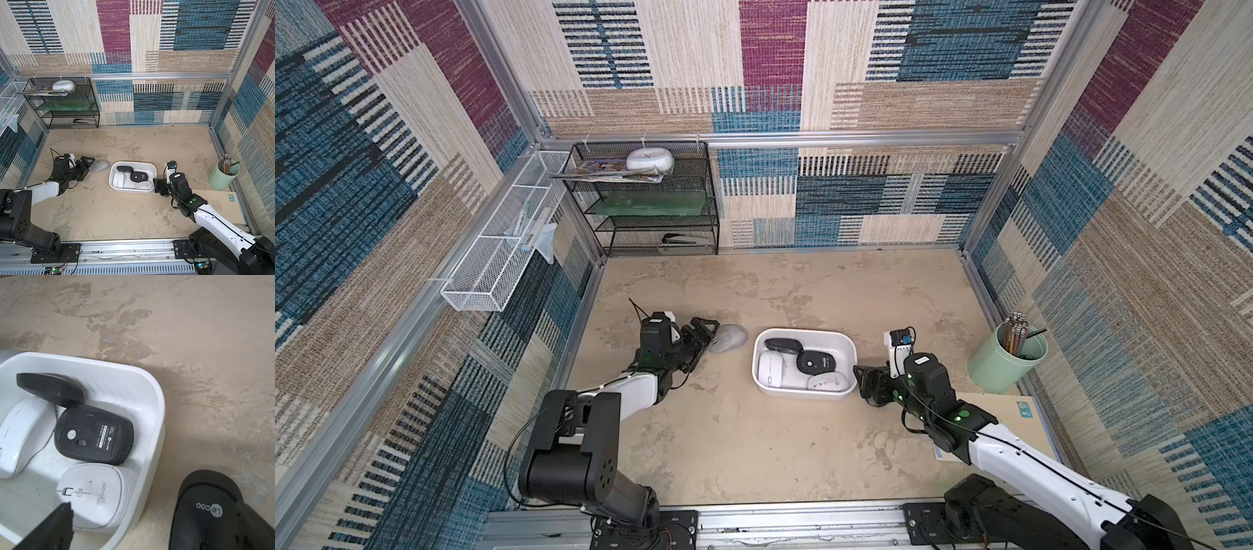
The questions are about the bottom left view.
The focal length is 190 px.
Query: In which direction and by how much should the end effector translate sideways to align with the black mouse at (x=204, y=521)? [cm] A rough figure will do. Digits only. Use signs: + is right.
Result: +4
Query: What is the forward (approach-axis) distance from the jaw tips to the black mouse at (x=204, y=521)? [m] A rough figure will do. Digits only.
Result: 0.04
